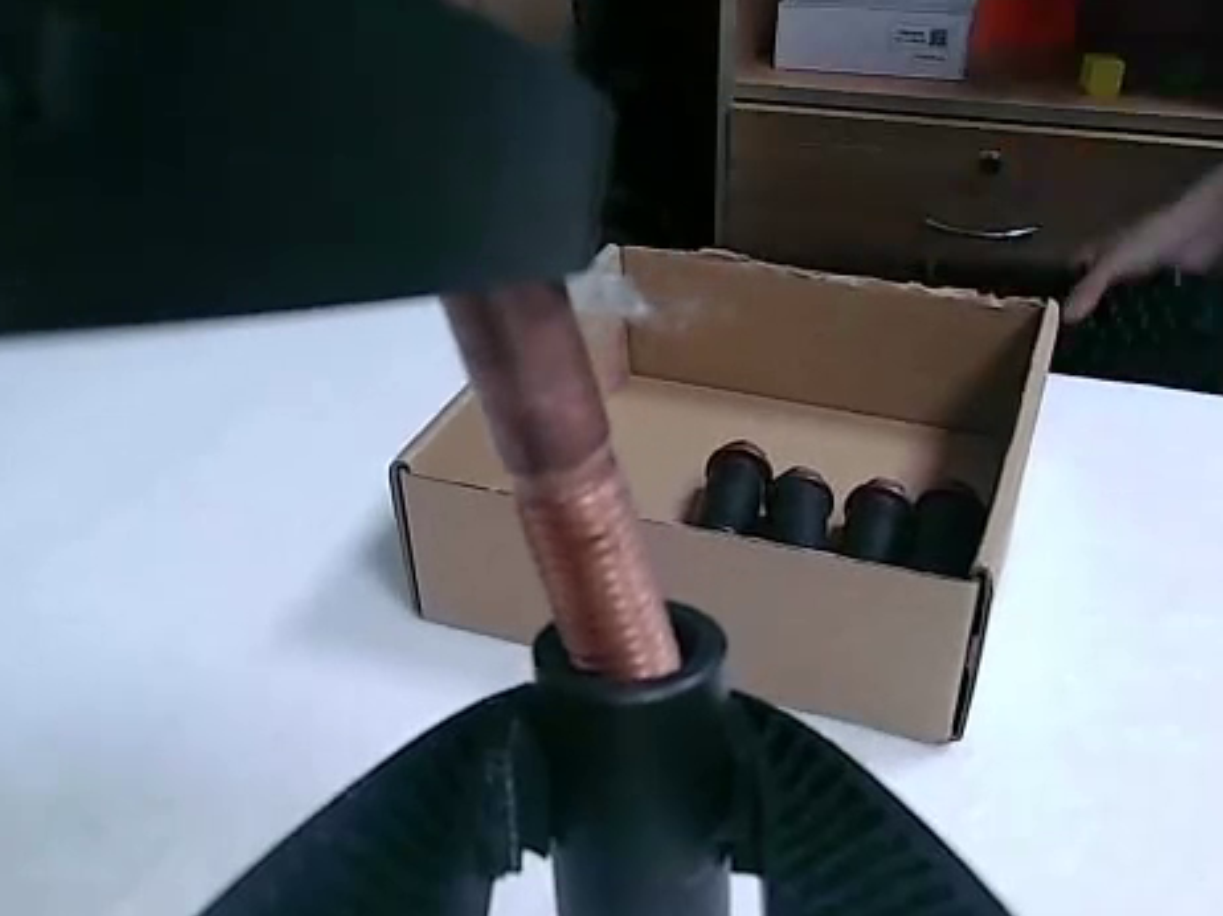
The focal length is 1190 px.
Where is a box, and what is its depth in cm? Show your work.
Location: (829, 30)
Edge pixels: (779, 19), (970, 22)
Span in pixels = √((970 - 779)² + (22 - 19)²) = 191 px
Real span ≈ 18.0 cm
Depth = focal length · real span / span in pixels = 1190 · 18.0 / 191 = 112.1 cm
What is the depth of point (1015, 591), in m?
0.34
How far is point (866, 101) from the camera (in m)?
1.12
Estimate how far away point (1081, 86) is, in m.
1.11
